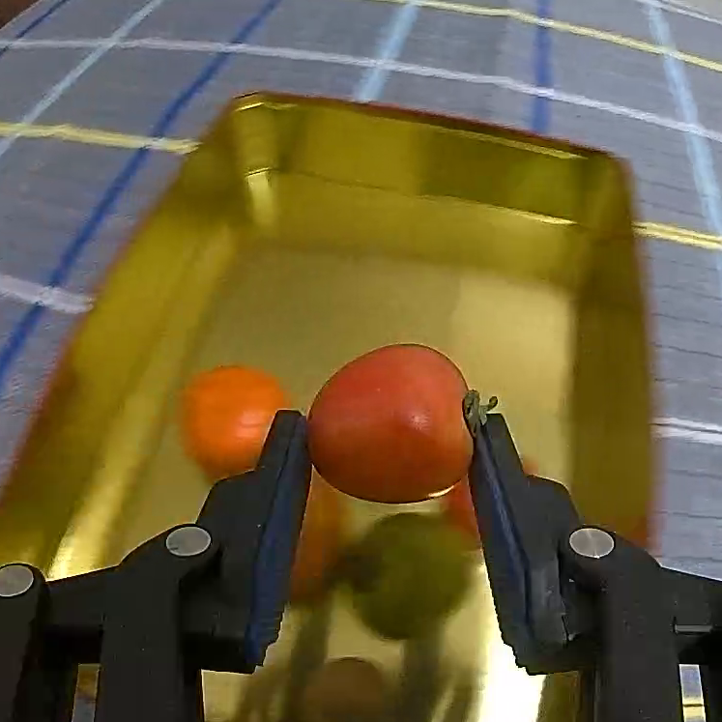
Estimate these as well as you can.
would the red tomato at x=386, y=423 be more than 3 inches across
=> No
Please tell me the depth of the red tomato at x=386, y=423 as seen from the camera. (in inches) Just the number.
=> 4.1
